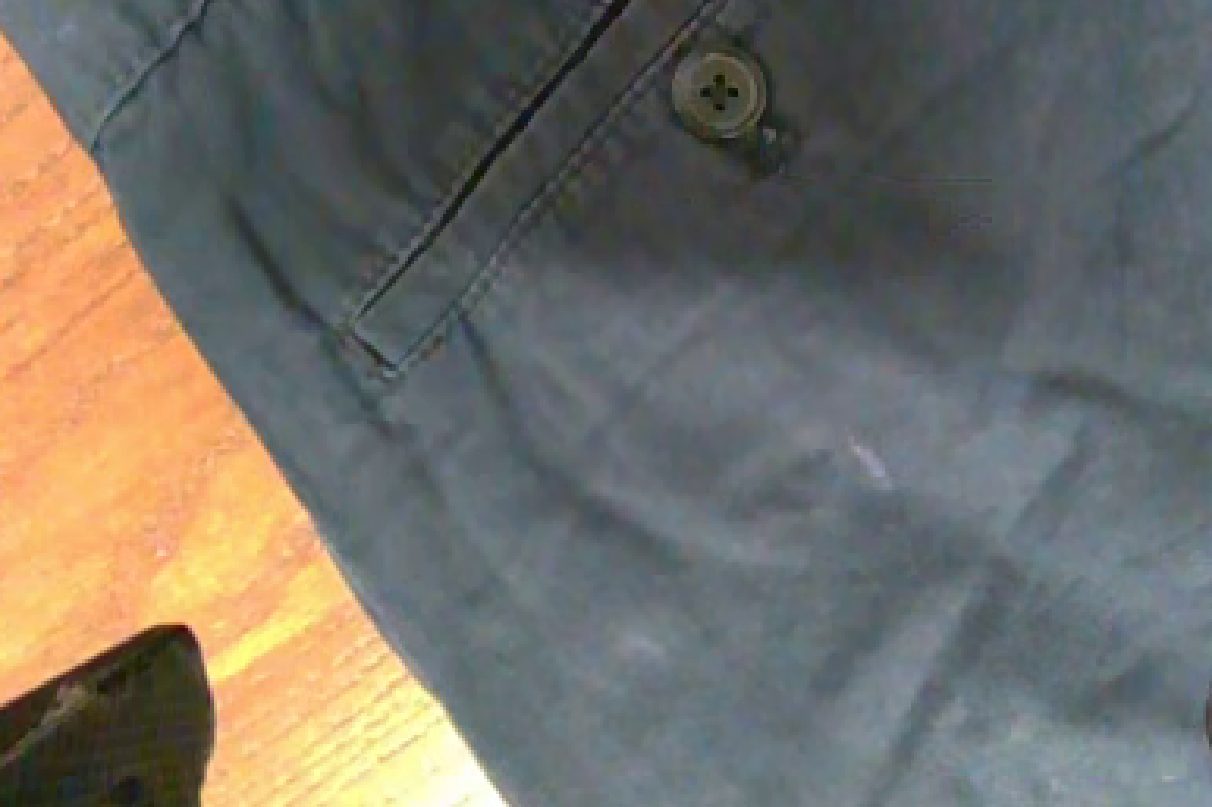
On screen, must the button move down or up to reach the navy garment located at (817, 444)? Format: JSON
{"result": "down"}

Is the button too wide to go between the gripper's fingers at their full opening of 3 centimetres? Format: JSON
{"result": false}

